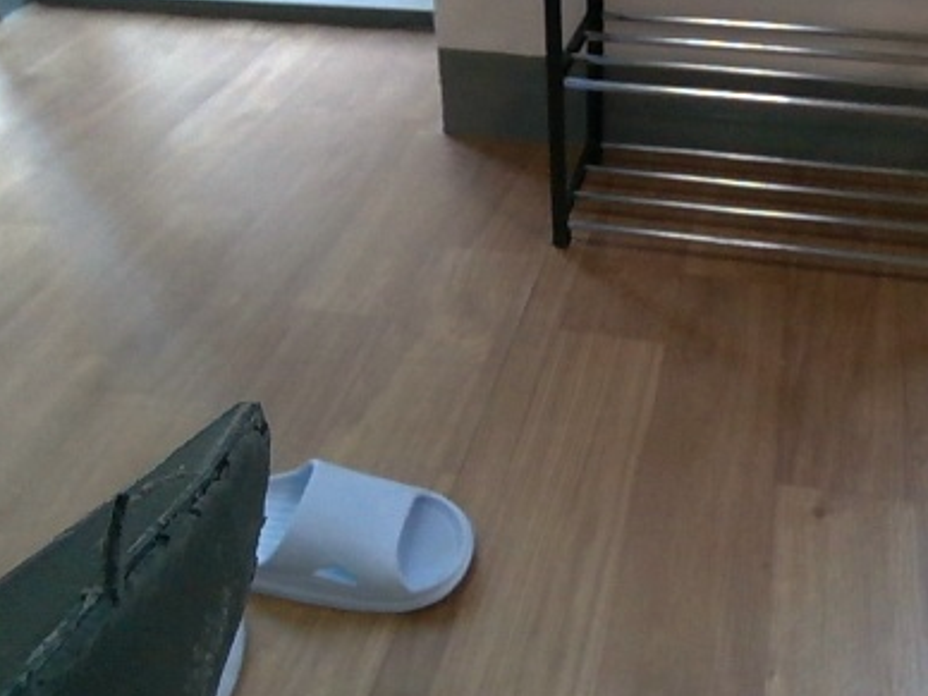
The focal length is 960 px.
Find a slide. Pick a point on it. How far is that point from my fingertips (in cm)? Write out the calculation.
Where the fingertips would meet: at (661, 435), depth ≈ 10.0 cm
Slide: at (359, 536), depth ≈ 66.6 cm
Ahead = object depth - fingertip depth = 66.6 - 10.0 = 56.6 cm
Right of the fingertips ≈ -16.7 cm
Down from the fingertips ≈ 19.8 cm
Straight-line distance = √(ahead² + right² + down²) = √(56.6² + (-16.7)² + 19.8²) = 62.2 cm
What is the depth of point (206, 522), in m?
0.082
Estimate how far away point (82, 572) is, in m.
0.071
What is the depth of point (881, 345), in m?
0.900
